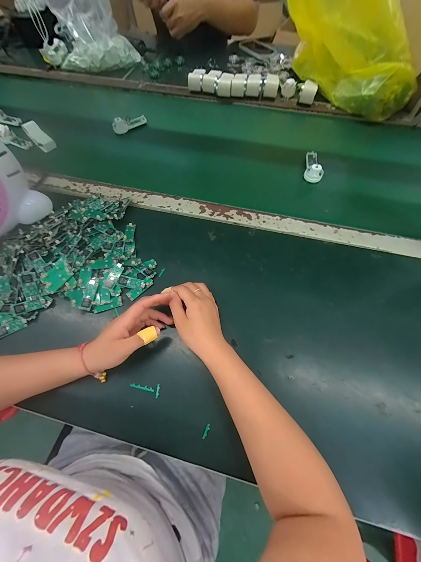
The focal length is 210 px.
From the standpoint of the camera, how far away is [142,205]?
46.9 centimetres

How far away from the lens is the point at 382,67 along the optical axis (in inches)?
20.85

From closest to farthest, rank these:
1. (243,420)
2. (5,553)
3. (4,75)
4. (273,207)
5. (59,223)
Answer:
1. (5,553)
2. (243,420)
3. (59,223)
4. (273,207)
5. (4,75)

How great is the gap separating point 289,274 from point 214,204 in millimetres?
221

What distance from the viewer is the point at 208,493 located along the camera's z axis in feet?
1.24

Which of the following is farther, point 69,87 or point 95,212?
point 69,87

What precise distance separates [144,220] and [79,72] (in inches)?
28.47

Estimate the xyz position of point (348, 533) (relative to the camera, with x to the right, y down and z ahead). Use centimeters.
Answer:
(12.6, 23.0, 19.3)

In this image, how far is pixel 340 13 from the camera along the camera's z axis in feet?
1.76

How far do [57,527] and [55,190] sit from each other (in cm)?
57.8

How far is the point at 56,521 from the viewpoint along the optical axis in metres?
0.17

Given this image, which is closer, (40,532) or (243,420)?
(40,532)

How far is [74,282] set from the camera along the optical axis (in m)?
0.37

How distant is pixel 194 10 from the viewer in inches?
27.05

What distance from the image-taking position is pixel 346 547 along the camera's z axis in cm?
18.2

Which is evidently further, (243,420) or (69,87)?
(69,87)

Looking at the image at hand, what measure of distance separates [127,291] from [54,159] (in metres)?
0.52

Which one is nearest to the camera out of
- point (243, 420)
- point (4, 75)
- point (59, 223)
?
point (243, 420)

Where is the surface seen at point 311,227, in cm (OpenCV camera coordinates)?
(20.6, -11.0, 43.4)

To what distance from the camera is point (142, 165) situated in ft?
2.02

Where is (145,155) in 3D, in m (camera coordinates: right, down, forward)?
(-0.187, -0.359, 0.606)

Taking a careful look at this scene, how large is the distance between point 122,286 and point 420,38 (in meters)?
1.13

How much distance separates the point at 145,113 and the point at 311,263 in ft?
2.31
